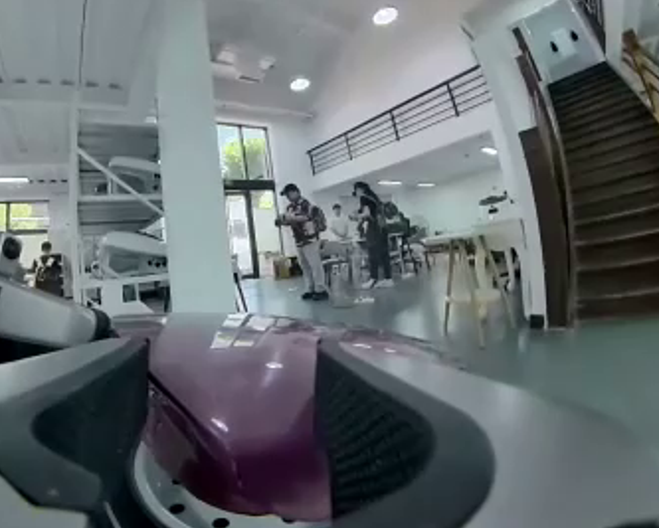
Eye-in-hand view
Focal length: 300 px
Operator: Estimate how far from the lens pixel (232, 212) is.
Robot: Roughly 7328 millimetres.
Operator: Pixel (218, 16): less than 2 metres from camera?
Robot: Nope.
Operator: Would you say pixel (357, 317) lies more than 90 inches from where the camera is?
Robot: Yep.
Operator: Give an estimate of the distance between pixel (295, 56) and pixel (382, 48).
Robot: Roughly 2302 millimetres.
